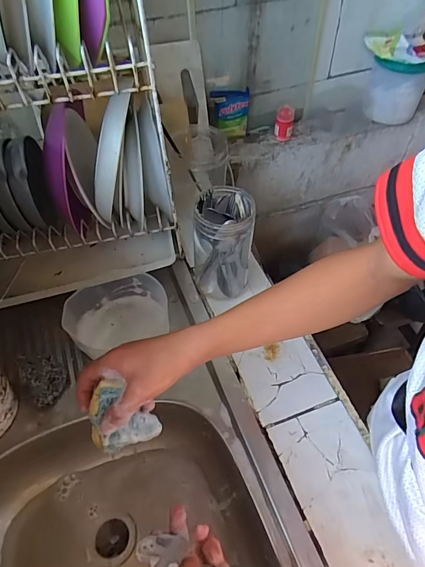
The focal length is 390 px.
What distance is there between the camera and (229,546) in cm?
53.8

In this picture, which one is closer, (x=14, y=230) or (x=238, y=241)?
(x=238, y=241)

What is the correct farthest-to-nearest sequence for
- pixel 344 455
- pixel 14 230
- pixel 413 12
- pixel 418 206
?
pixel 413 12, pixel 14 230, pixel 344 455, pixel 418 206

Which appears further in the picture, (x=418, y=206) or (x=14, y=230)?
(x=14, y=230)

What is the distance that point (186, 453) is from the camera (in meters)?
0.599

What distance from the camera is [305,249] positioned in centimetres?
124.8

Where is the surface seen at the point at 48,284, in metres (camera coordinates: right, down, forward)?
(-0.289, 0.001, 0.688)

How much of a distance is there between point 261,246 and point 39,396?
2.609ft

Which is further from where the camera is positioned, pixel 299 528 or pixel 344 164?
pixel 344 164

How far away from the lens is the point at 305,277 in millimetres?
428

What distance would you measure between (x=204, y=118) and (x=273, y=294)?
1.977 feet

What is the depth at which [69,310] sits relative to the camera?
582 millimetres

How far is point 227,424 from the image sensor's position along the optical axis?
0.539m

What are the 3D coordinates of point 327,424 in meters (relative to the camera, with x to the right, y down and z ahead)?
(0.158, 0.194, 0.533)

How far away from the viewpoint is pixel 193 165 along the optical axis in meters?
0.673

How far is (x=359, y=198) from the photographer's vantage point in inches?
37.03

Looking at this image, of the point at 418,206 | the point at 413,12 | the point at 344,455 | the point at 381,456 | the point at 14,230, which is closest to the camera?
the point at 418,206

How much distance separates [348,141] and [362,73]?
180 mm

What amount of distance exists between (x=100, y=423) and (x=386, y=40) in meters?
1.011

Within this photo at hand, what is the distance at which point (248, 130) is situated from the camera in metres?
1.007

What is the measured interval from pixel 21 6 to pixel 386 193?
1.372 ft

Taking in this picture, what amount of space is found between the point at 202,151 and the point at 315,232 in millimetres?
581

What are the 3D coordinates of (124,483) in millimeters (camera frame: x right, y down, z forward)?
(-133, 301, 589)
